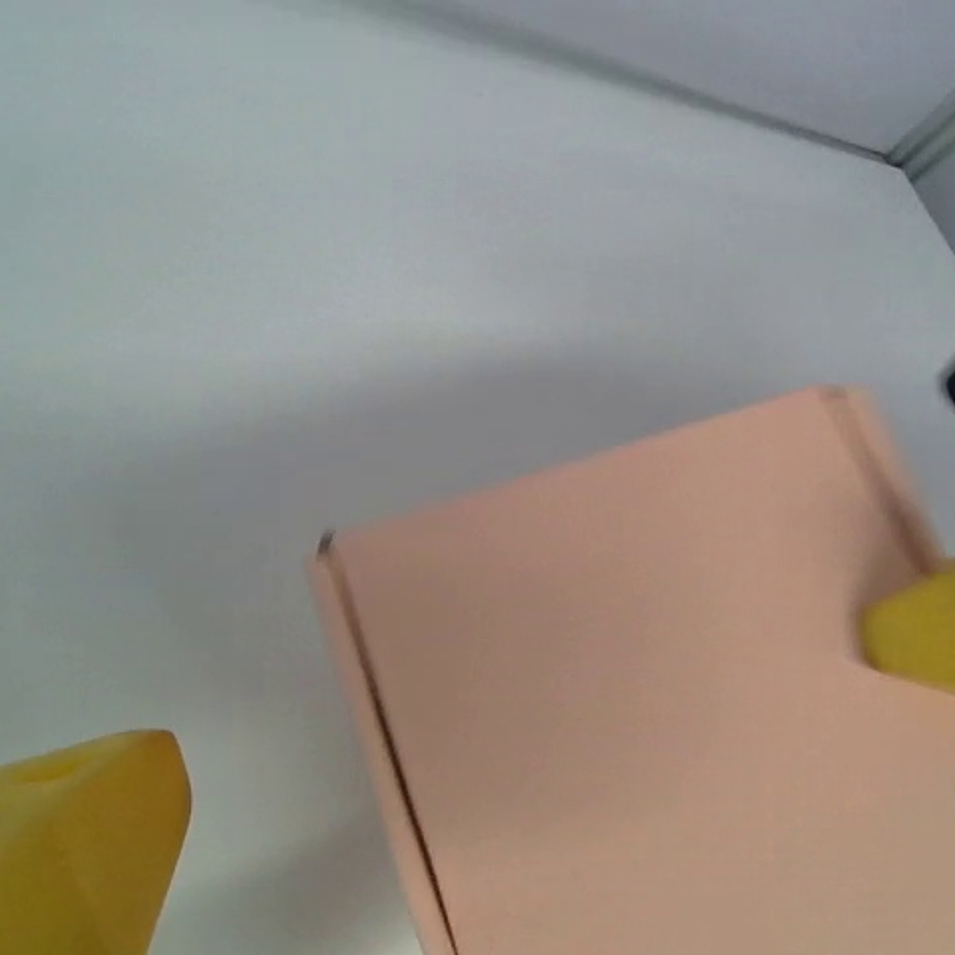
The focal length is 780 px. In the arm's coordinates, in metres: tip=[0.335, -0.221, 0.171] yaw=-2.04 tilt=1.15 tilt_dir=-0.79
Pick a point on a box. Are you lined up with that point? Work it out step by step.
Box: at (637, 751)
Spot straight below the gripper: (210, 887)
Offset right in the picture ≈ 0.066 m
Offset up in the picture ≈ 0.025 m
Picture right, in the arm's axes = (cos(yaw), sin(yaw)) = (cos(-2.04), sin(-2.04)) = (-0.452, -0.892)
Picture up, in the arm's axes = (-sin(yaw), cos(yaw)) = (0.892, -0.452)
Move = offset right * picture right + offset up * picture up = 0.066 * (-0.452, -0.892) + 0.025 * (0.892, -0.452) = (-0.008, -0.070) m
New position = tip + move = (0.335, -0.221) + (-0.008, -0.070) = (0.327, -0.291) m
Length of the move = sqrt((-0.008)^2 + (-0.070)^2) = 0.070 m
Lined up (within 0.02 m)? 0.070 >= 0.02, so no
